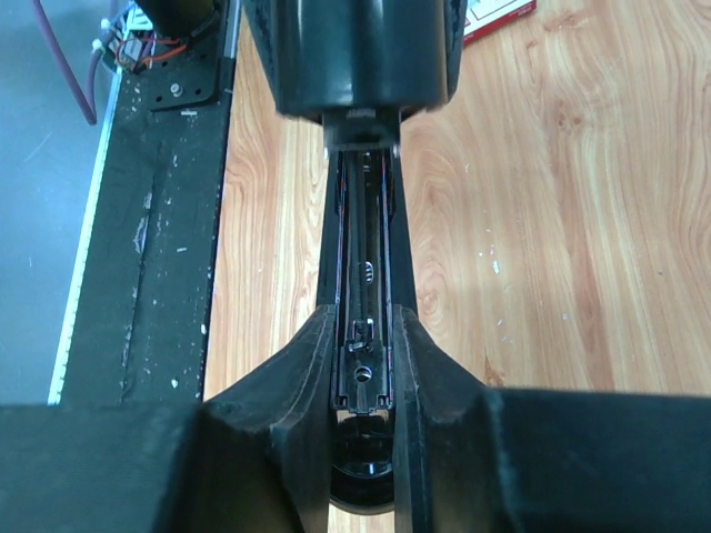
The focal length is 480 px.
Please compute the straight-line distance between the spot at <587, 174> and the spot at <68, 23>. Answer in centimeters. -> 54.9 cm
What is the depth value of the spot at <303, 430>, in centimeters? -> 7.6 cm
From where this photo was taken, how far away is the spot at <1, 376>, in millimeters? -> 388 mm
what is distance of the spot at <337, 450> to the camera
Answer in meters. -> 0.121 m
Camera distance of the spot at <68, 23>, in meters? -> 0.517 m
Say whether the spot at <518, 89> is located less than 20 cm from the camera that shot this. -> no
